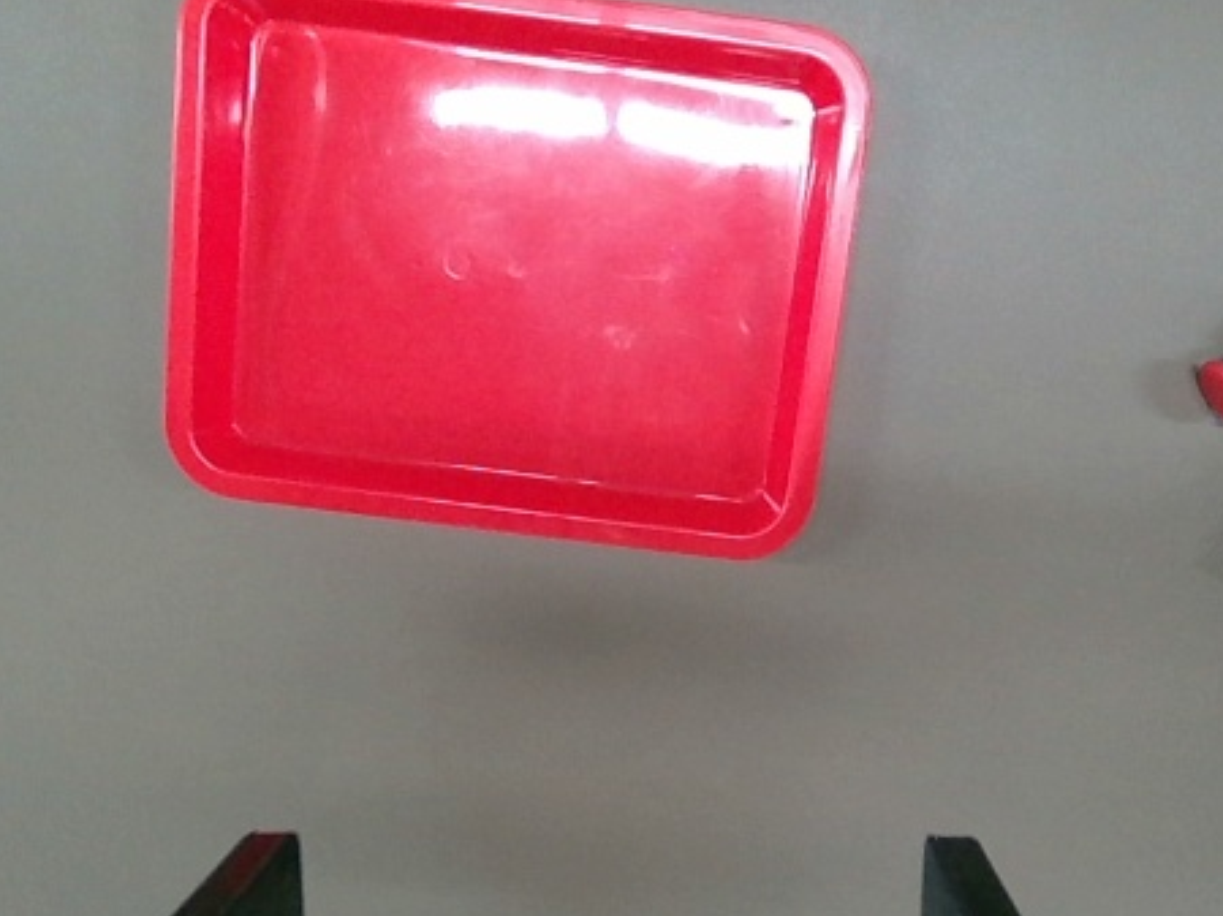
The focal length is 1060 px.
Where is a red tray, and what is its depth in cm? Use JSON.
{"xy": [515, 243], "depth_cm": 54.2}
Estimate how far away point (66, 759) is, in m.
0.60
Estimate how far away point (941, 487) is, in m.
0.57
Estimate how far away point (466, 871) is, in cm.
60.9
